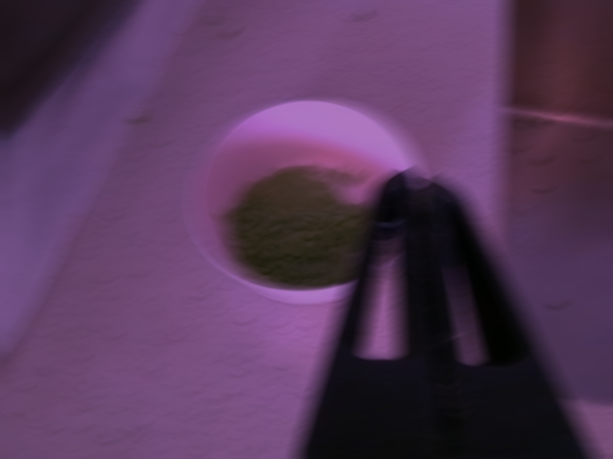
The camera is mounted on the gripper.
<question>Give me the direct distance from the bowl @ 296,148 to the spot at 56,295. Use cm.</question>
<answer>15.4</answer>
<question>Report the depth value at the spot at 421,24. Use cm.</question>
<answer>38.4</answer>
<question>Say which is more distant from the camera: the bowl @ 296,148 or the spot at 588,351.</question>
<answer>spot at 588,351</answer>
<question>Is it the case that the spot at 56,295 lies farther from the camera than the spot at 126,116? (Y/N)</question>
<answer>N</answer>
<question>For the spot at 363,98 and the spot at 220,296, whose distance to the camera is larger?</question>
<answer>spot at 363,98</answer>
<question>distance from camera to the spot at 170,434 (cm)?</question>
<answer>27.8</answer>
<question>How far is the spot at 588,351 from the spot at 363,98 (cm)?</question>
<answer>30.1</answer>
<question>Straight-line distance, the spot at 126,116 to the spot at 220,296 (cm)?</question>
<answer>14.2</answer>
